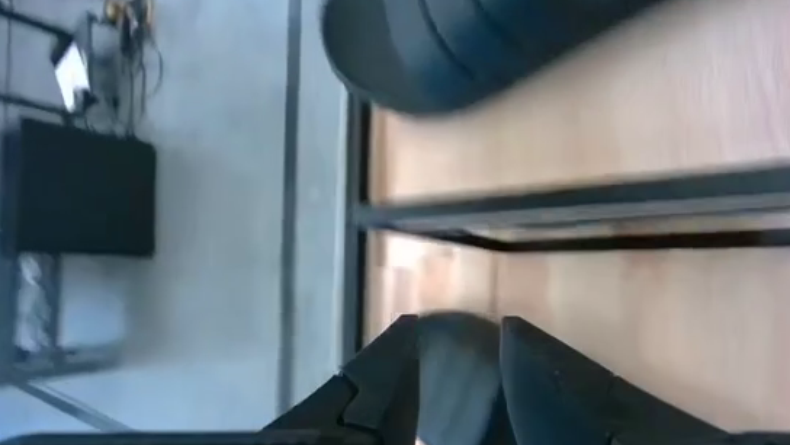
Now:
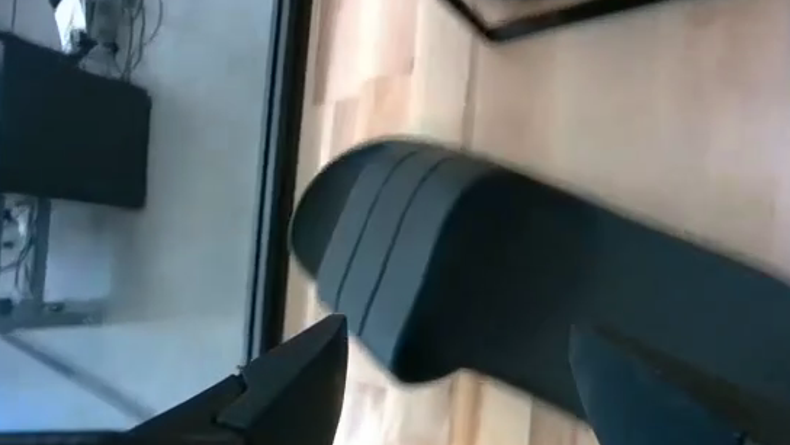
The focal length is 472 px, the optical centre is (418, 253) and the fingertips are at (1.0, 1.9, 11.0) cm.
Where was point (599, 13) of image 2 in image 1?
[574, 249]
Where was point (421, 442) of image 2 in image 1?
out of view
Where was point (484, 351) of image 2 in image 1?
out of view
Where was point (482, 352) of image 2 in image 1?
out of view
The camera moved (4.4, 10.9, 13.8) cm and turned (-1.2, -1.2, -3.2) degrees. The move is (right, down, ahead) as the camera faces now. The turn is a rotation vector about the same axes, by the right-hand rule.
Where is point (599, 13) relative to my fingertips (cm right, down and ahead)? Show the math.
Match in image 1: (574, 249)
Lens distortion: small
With the camera's turn undone = (574, 249) rotated by (1.2, 1.2, 3.2) degrees = (585, 248)
Disparity in y = 248 - 13 = 235 px
Pixels from centre = 248 - 253 = -5 px
Depth = (focal length * move down - pixels from centre * move ahead) / disparity = (472 * 10.9 - (-5) * 13.8) / 235 = (5144.8 - (-69)) / 235 = 5213.8 / 235 = 22.2 cm
Right of the camera = (x - centre x) * depth / focal length = (599 - 418) * 22.2 / 472 = 8.5 cm
Down from the camera = (y - centre y) * depth / focal length = (13 - 253) * 22.2 / 472 = -11.3 cm
From the fingertips = (right, down, depth) - fingertips = (8.5, -11.3, 22.2) - (1.0, 1.9, 11.0) = (7.5, -13.2, 11.2) cm
Between the fingers? no
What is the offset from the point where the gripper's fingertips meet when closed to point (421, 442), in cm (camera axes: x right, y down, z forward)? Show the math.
Match in image 1: out of view, so can't triangulate
Depth: about 26.6 cm
Right of the camera = (x - centre x) * depth / focal length = (421 - 418) * 26.6 / 472 = 0.2 cm
Down from the camera = (y - centre y) * depth / focal length = (442 - 253) * 26.6 / 472 = 10.7 cm
From the fingertips = (right, down, depth) - fingertips = (0.2, 10.7, 26.6) - (1.0, 1.9, 11.0) = (-0.8, 8.8, 15.6) cm
Between the fingers? no
